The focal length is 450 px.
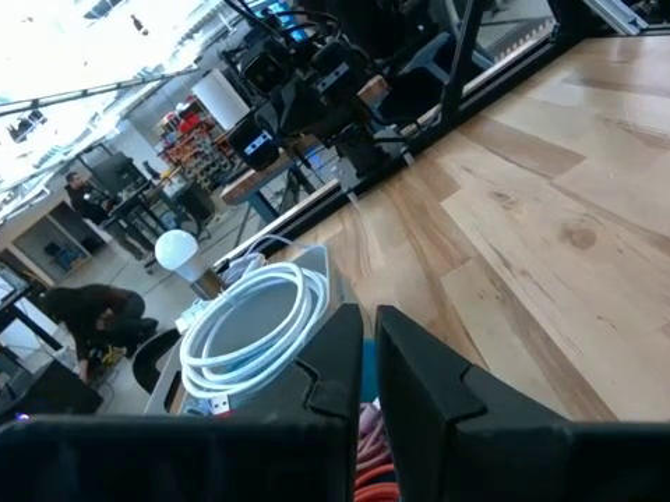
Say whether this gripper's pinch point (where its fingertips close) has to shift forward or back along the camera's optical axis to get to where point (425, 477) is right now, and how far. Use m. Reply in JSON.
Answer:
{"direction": "back", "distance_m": 0.039}

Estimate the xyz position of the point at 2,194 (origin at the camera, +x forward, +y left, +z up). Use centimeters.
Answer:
(490.5, 367.6, 62.5)

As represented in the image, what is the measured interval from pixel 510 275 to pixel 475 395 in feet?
1.113

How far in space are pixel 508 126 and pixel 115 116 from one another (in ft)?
18.313

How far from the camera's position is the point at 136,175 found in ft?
17.654

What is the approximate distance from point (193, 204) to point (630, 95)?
5.706m

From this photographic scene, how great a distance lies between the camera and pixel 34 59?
4802 mm

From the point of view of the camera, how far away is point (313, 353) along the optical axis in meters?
0.079

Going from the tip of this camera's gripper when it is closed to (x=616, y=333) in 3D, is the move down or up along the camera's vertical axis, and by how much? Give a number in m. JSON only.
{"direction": "down", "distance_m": 0.031}

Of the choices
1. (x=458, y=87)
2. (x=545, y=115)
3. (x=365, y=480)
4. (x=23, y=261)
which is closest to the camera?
(x=365, y=480)

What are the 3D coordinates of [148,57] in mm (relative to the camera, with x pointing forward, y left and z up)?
(5165, 2147, 2226)

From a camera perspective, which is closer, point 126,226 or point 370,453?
point 370,453

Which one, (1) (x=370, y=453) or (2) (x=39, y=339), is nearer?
(1) (x=370, y=453)

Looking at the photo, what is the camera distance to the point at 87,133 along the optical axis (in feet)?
17.030

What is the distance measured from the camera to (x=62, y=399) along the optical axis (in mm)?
3524

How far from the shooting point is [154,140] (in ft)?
17.652

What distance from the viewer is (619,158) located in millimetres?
413

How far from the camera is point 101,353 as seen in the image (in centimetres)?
430.7

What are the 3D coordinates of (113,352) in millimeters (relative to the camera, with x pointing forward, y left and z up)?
(4326, 2145, -980)

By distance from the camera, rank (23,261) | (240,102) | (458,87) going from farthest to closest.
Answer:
(23,261)
(240,102)
(458,87)

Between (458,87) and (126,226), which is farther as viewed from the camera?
(126,226)

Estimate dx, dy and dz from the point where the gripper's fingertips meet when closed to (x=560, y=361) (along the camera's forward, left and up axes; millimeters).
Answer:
(176, -134, -50)

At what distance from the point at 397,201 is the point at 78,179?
5485 millimetres

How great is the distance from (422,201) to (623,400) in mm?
395

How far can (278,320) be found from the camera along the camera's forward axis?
47.6 centimetres

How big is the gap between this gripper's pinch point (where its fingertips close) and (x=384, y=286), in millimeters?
385

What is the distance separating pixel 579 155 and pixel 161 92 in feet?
18.451
